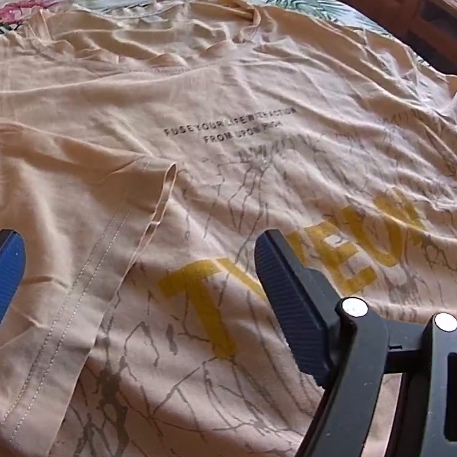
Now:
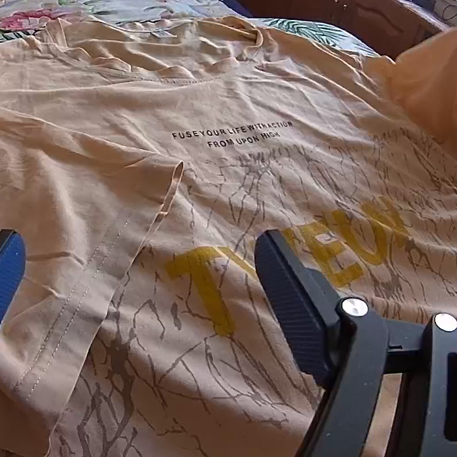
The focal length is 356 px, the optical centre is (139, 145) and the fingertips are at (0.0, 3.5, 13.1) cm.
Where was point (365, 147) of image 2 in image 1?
[375, 132]
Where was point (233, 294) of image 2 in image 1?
[234, 313]
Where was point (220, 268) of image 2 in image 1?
[219, 286]
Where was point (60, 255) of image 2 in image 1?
[42, 279]
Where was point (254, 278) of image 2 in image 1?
[257, 294]
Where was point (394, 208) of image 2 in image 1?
[408, 199]
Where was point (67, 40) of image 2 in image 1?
[51, 33]
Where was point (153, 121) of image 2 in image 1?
[143, 117]
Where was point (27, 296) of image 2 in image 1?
[10, 326]
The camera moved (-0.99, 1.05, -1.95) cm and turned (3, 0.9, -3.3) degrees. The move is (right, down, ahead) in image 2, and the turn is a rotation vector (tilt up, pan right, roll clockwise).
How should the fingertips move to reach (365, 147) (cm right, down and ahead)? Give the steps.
Match in image 1: (375, 132)
Lens distortion: large, but it mostly cancels out here
With the camera's turn undone = (375, 132) rotated by (-3, -0.9, 3.3) degrees = (367, 164)
Shift in y = 164 - 147 = 17 px
Pixels from centre = 164 - 145 = 19 px
Depth = (focal length × move down - pixels from centre × move ahead) / shift = (356 × 1.05 - 19 × (-1.95)) / 17 = (373.8 - (-37.05)) / 17 = 410.85 / 17 = 24.2 cm
Right of the camera ≈ 18.1 cm
Down from the camera ≈ 0.2 cm
Offset = (right, down, depth) - fingertips = (18.1, 0.2, 24.2) - (0.0, 3.5, 13.1) = (18.1, -3.3, 11.1) cm
Is that point where the fingertips would close? no
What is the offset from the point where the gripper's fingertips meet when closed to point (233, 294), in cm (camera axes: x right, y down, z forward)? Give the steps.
Match in image 1: (234, 313)
Lens distortion: too large to triangulate
Depth ≈ 14.7 cm
Right of the camera ≈ 4.3 cm
Down from the camera ≈ 6.8 cm
Offset = (right, down, depth) - fingertips = (4.3, 6.8, 14.7) - (0.0, 3.5, 13.1) = (4.3, 3.3, 1.6) cm
Is that point where the fingertips would close? no
